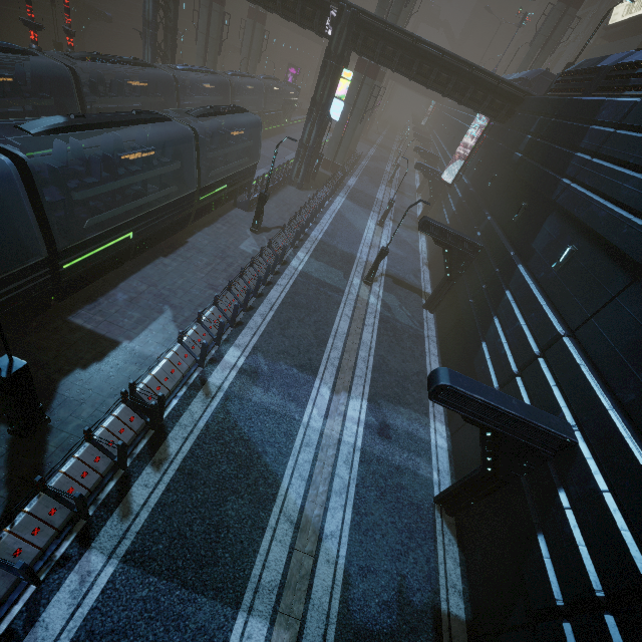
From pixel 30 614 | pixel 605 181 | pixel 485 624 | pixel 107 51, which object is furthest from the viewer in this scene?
pixel 107 51

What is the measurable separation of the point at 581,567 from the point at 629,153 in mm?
11527

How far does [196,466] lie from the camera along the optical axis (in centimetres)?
881

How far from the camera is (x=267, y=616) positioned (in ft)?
23.4

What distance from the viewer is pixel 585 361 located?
27.8 feet

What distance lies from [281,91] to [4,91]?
38991 mm

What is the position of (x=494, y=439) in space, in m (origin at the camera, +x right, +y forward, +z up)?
(4.47, 8.29, -3.07)

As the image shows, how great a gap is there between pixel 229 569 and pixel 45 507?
413cm

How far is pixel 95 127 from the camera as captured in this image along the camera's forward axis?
1046cm

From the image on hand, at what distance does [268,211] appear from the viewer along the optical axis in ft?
74.0

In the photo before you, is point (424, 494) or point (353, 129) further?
point (353, 129)

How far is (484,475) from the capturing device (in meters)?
9.21

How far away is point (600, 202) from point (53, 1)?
127 feet

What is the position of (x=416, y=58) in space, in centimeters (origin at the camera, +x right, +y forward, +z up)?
(626, 2097, 1714)

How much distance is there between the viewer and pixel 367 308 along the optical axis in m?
17.9

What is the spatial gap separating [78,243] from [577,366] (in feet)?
49.7

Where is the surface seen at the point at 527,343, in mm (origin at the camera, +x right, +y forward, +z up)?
(6843, 10656, -749)

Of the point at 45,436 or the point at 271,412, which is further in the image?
the point at 271,412

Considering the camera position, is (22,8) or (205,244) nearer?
(205,244)

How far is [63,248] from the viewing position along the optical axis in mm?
9961

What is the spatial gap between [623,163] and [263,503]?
49.0 ft

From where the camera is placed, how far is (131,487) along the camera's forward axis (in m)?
7.96

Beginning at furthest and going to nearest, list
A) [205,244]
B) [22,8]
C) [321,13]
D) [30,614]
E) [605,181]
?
[22,8] → [321,13] → [205,244] → [605,181] → [30,614]
